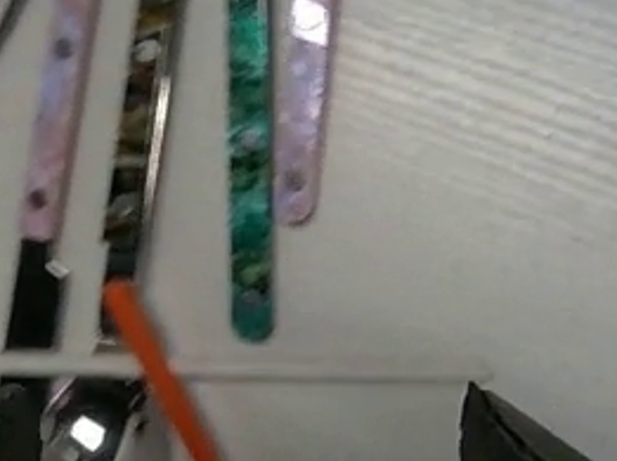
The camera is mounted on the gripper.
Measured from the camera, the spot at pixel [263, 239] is 26.9 centimetres away.
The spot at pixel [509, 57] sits 26.4 centimetres from the camera.
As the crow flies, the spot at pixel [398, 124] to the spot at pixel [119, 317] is 9.8 centimetres.
